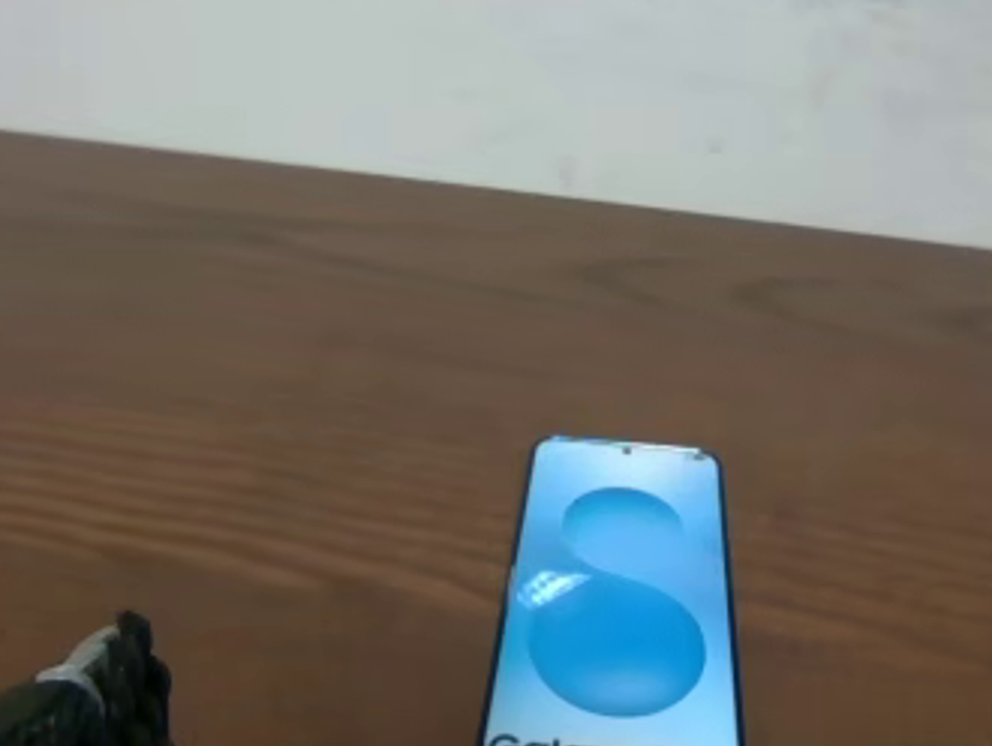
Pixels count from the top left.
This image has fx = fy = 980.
Please find the distance between the phone at pixel x=614, y=630 and the gripper's fingertips. Round it. Answer in a sentence.
=> The distance from the fingertips to the phone at pixel x=614, y=630 is 22 centimeters.
